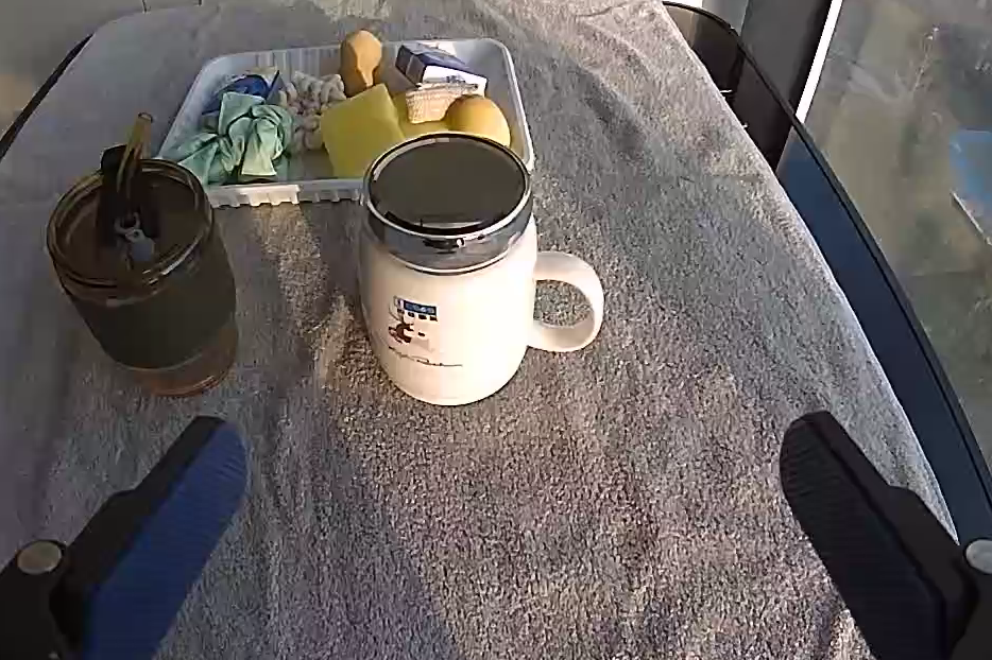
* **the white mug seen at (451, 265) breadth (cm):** 9
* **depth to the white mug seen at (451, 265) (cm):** 27
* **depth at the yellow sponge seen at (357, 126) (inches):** 17
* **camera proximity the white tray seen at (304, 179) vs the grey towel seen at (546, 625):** grey towel
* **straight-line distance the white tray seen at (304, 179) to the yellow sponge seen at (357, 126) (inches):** 2
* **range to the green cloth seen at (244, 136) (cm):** 43
